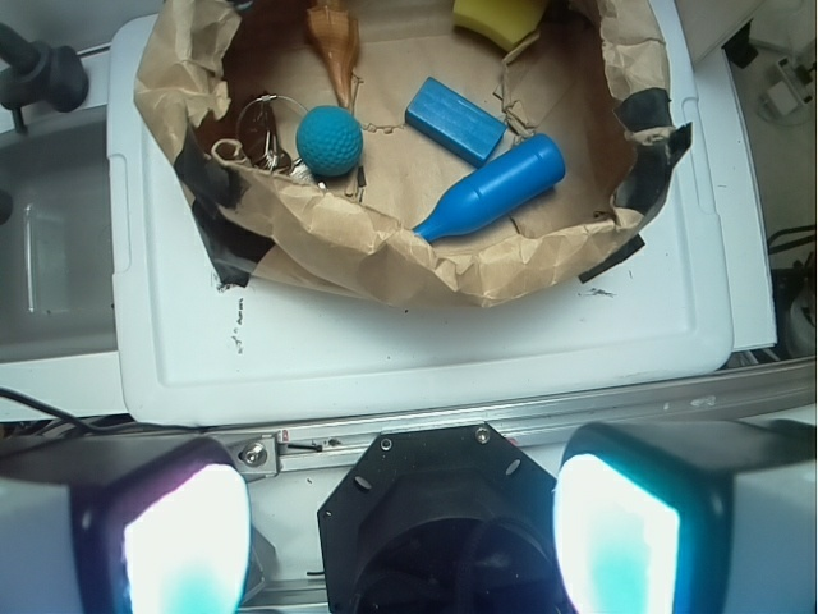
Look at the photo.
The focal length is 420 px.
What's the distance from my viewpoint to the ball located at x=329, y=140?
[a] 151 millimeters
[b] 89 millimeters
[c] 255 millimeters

c

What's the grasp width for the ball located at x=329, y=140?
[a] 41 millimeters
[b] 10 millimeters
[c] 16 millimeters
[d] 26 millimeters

a

